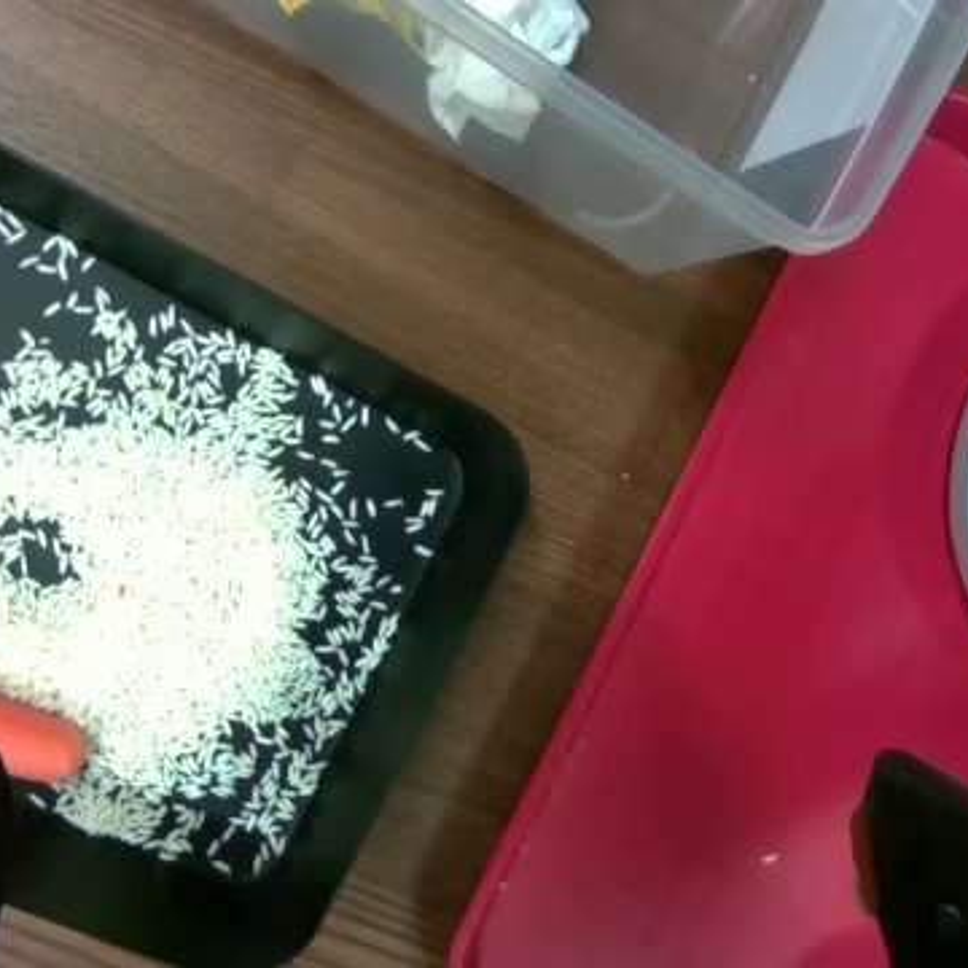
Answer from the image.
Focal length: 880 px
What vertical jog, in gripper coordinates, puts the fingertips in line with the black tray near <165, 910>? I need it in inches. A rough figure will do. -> Shift 7 in down.
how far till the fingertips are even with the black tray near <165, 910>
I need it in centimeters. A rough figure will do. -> The black tray near <165, 910> is 12 cm ahead.
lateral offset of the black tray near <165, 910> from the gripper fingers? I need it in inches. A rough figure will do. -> Approximately 4 in to the left.
